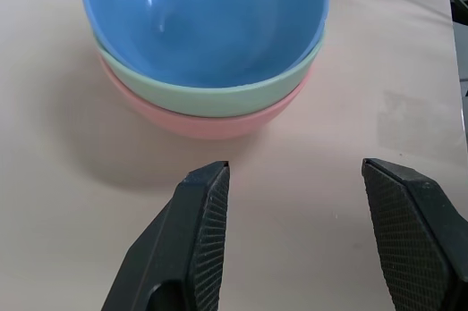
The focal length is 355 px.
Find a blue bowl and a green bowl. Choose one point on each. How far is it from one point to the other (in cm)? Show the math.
Blue bowl: at (203, 0), depth ~ 25.3 cm
Green bowl: at (213, 96), depth ~ 16.6 cm
Offset in the image plane ~ 8.3 cm
Depth offset = 25.3 - 16.6 = 8.7 cm
Total distance = sqrt(offset in the image plane**2 + depth offset**2) = sqrt(8.3**2 + 8.7**2) = 12.0 cm
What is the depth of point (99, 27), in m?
0.173
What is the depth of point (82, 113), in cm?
24.1
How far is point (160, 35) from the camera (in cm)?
24.4
